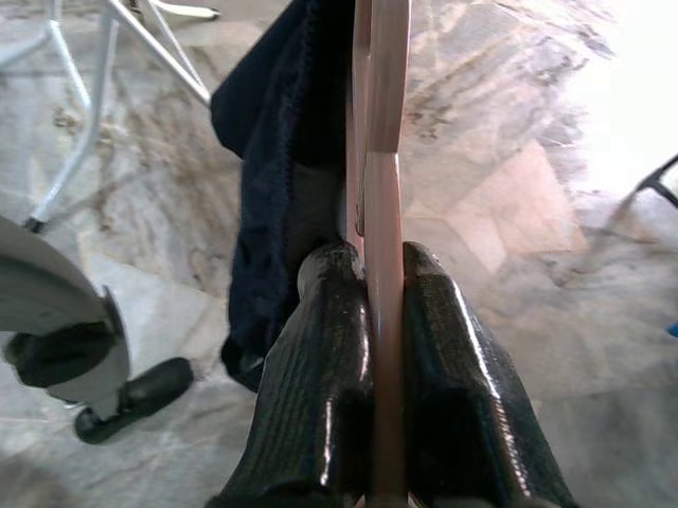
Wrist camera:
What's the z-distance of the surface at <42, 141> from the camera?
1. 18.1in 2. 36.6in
2. 36.6in
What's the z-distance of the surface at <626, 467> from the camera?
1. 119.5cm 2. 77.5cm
2. 77.5cm
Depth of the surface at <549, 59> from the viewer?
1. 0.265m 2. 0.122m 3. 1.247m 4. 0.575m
3. 1.247m
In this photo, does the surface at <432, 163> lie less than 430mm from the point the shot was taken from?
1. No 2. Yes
1. No
